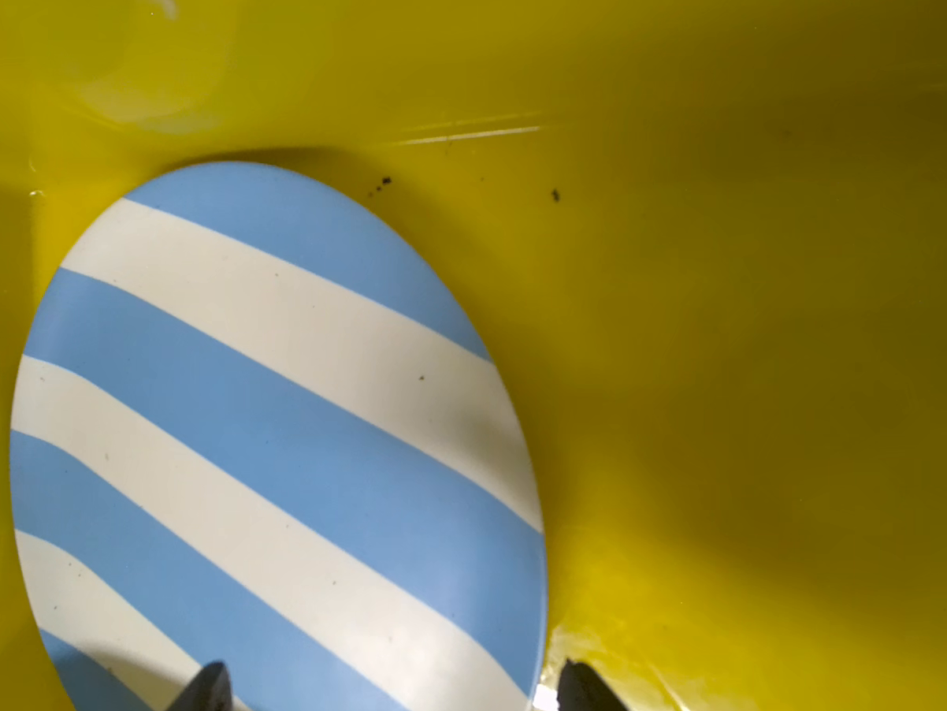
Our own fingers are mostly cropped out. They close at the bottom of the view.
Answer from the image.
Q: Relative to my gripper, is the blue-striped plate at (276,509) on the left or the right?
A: left
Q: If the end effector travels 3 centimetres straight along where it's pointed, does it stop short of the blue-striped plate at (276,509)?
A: Yes
